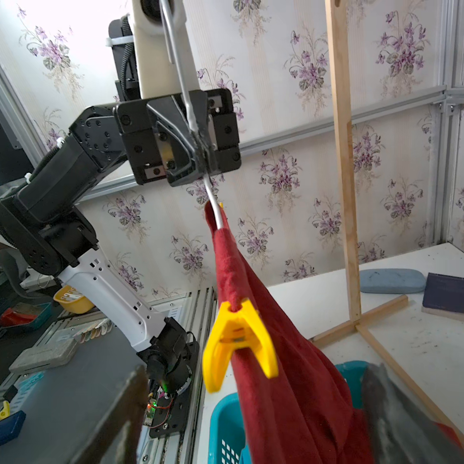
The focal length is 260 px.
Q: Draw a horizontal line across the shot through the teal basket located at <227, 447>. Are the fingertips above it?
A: yes
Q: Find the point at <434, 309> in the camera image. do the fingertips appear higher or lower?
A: lower
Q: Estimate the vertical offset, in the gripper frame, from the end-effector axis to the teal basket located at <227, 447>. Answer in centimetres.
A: down 34.2
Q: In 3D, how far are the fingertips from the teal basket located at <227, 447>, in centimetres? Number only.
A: 37.2
